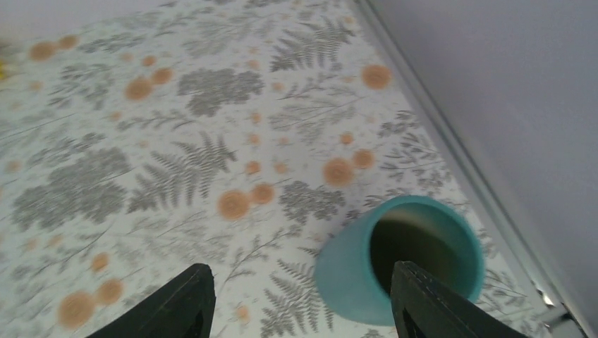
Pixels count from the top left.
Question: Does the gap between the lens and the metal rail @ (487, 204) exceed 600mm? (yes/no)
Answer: No.

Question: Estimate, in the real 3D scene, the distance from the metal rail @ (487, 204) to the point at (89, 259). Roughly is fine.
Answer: 52cm.

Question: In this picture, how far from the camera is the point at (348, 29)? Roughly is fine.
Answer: 50cm.

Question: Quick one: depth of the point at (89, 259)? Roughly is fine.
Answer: 37cm.

